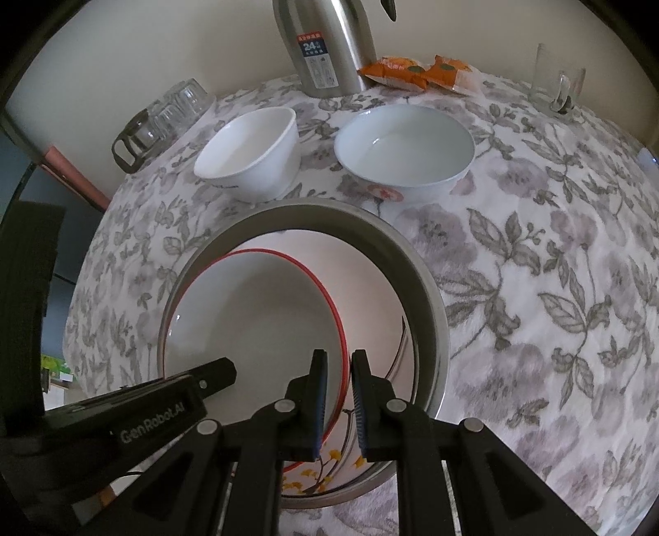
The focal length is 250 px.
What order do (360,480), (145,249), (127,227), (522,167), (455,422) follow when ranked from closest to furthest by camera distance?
(360,480) < (455,422) < (522,167) < (145,249) < (127,227)

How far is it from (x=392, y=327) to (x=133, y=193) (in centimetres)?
57.0

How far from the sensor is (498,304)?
0.162m

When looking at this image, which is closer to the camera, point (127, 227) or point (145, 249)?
point (145, 249)

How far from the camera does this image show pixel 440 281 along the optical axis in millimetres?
180

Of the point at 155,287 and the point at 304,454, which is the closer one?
the point at 304,454

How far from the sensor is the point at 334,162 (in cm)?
24.7

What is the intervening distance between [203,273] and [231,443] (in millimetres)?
105

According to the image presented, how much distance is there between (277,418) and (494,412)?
15.5 cm

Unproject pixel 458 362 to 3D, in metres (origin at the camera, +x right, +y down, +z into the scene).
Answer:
(0.087, 0.050, 0.158)

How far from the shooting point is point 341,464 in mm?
128

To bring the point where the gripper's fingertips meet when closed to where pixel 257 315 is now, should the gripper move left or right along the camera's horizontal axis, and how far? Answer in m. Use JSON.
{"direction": "left", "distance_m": 0.053}

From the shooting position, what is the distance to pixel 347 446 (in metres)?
0.136

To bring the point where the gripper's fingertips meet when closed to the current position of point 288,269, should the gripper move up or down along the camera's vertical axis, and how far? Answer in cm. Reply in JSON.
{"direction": "up", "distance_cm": 4.8}

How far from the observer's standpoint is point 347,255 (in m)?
0.156

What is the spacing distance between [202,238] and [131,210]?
11.05 inches

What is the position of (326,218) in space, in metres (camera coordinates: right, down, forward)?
(-0.006, -0.055, 0.189)

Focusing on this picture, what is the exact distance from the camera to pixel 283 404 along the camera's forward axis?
7.8 centimetres

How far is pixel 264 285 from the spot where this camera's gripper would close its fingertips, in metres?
0.062

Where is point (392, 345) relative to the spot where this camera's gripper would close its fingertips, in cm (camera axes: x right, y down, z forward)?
(3.2, -0.5, 1.1)

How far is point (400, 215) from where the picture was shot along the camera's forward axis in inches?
8.10

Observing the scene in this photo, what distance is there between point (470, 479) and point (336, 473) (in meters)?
0.103

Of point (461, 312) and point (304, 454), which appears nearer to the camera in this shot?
point (304, 454)

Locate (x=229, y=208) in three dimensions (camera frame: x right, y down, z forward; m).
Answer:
(-0.120, -0.094, 0.262)

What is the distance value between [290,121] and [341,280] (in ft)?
0.542

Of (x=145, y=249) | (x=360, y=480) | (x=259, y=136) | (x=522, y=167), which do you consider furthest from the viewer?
(x=145, y=249)

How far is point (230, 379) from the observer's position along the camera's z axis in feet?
0.493
